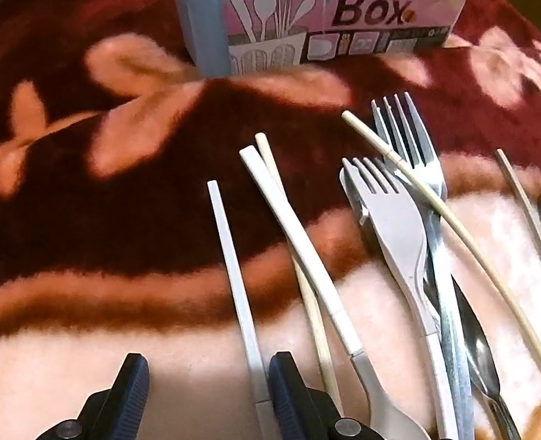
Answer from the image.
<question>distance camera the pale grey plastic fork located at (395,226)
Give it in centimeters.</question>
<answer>approx. 12.8 cm</answer>
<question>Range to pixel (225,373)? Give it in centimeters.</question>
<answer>approx. 11.3 cm</answer>
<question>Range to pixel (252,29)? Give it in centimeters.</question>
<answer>approx. 15.3 cm</answer>
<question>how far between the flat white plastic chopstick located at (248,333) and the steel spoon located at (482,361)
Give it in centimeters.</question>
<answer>approx. 9.4 cm</answer>
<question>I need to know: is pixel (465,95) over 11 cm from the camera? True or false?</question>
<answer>true</answer>
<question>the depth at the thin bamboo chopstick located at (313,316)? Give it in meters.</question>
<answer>approx. 0.121 m</answer>
